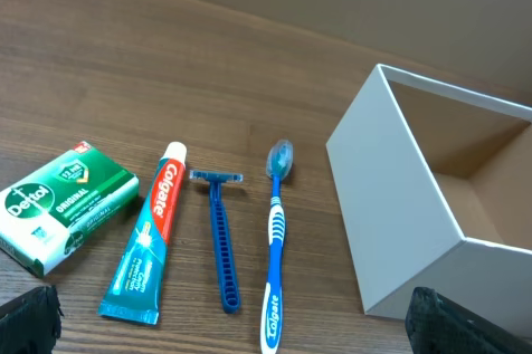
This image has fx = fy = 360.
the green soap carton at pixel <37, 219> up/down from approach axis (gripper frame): 4 centimetres down
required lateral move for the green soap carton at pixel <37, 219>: left
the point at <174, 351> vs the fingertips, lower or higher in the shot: lower
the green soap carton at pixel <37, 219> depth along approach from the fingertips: 11 centimetres
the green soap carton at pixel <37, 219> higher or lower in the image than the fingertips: higher
